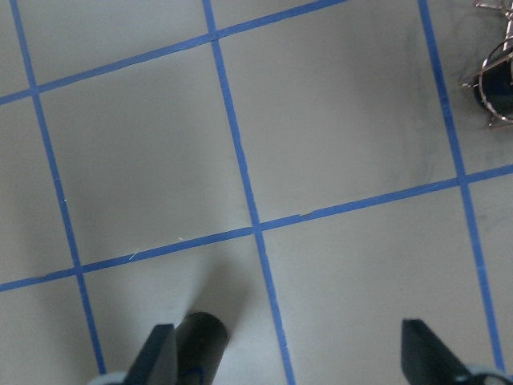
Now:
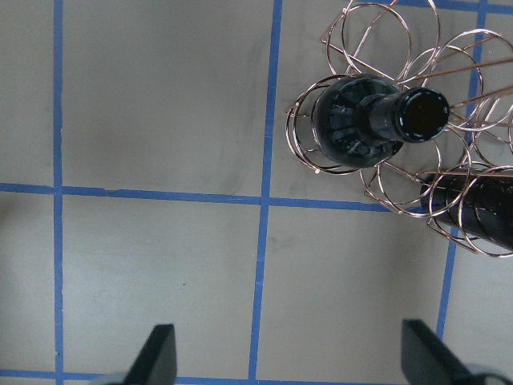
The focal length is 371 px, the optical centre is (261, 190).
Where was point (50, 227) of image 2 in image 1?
[258, 265]
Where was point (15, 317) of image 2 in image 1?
[245, 363]
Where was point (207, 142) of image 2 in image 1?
[386, 140]
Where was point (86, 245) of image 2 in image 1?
[296, 273]
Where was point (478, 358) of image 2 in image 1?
out of view
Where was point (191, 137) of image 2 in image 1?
[370, 140]
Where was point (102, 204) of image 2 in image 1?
[300, 229]
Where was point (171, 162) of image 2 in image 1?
[356, 170]
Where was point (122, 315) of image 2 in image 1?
[347, 336]
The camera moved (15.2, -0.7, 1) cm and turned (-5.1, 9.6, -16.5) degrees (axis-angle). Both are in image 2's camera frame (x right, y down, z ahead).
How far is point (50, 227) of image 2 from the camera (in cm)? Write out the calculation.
Same point in image 1: (258, 265)
Lens distortion: small
Corrected for the turn = (258, 265) rotated by (5.1, -9.6, 16.5) degrees = (180, 220)
Disparity in x = 180 - 50 = 130 px
Pixels from centre = 180 - 261 = -81 px
Depth = (focal length · move right - pixels from centre · move ahead) / disparity = (371 · 15.2 - (-81) · 1) / 130 = (5639.2 - (-81)) / 130 = 5720.2 / 130 = 44.0 cm
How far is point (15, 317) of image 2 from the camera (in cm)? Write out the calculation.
Same point in image 1: (245, 363)
Lens distortion: small
Corrected for the turn = (245, 363) rotated by (5.1, -9.6, 16.5) degrees = (140, 309)
Disparity in x = 140 - 15 = 125 px
Pixels from centre = 140 - 261 = -121 px
Depth = (focal length · move right - pixels from centre · move ahead) / disparity = (371 · 15.2 - (-121) · 1) / 125 = (5639.2 - (-121)) / 125 = 5760.2 / 125 = 46.1 cm
